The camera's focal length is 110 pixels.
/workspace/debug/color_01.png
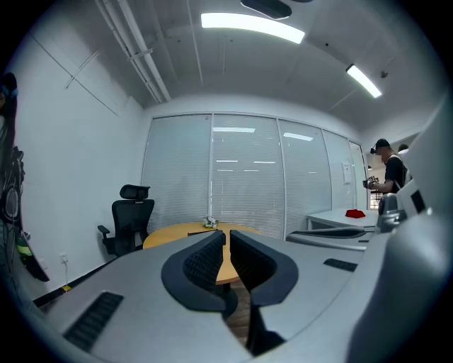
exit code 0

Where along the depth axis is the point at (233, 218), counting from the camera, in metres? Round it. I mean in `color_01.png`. 1.3 m
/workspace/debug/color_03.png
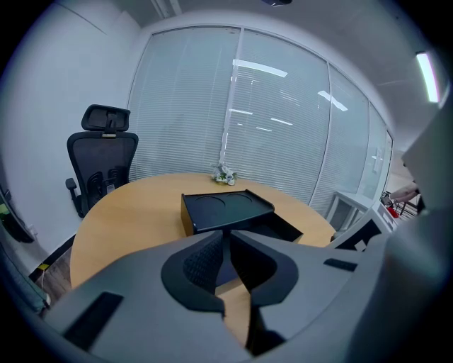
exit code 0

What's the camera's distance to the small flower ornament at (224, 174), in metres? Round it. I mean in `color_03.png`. 0.6 m
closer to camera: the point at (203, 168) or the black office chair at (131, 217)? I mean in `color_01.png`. the black office chair at (131, 217)
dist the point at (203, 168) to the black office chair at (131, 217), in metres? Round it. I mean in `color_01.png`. 1.0 m
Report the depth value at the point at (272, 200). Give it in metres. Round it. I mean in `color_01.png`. 1.4 m
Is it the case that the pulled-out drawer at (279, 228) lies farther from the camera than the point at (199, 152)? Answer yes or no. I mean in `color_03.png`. no
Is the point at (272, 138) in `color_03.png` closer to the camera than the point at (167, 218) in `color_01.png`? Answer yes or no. yes
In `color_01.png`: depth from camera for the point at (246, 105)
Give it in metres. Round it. 1.5 m
